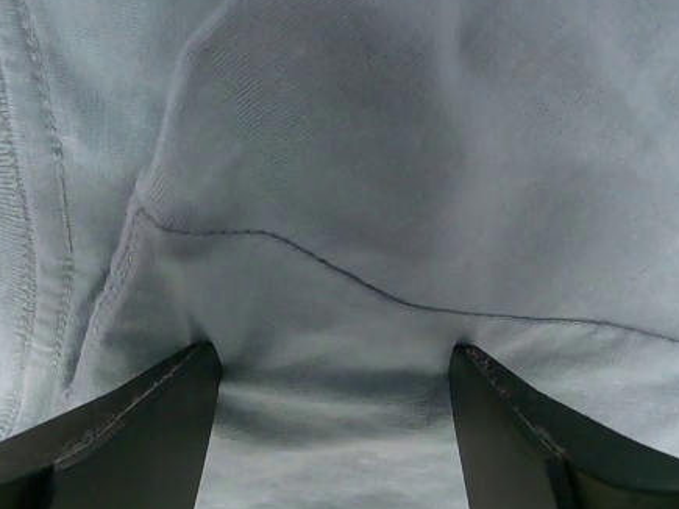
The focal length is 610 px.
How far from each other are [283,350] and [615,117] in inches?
3.34

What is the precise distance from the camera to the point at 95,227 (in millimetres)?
128

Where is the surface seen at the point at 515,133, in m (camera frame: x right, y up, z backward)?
(0.034, 0.023, -0.116)

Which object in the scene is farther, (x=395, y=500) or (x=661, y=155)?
(x=395, y=500)

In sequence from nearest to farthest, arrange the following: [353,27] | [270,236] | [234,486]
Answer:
[353,27] → [270,236] → [234,486]

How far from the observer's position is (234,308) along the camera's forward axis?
0.13 m

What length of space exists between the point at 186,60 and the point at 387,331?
7.1 centimetres

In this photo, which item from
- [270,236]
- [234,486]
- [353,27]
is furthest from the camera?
[234,486]

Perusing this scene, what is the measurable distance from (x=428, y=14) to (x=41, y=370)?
0.12 meters

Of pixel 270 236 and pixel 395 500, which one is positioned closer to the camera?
pixel 270 236

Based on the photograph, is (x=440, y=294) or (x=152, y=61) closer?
(x=152, y=61)

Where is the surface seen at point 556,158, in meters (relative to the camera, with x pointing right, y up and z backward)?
(0.043, 0.019, -0.120)

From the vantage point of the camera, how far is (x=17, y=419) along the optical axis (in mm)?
156

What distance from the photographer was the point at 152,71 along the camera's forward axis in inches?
4.34

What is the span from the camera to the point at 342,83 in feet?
0.36

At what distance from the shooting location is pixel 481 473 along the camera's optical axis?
0.11 meters

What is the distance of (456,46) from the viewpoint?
0.11 m

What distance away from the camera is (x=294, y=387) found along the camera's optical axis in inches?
5.77

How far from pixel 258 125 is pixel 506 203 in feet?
0.17

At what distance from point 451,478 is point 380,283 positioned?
0.242 ft

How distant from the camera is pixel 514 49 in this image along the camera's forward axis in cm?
10.7

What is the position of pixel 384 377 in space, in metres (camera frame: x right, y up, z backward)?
(0.011, -0.030, -0.148)

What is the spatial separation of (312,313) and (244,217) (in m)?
0.03
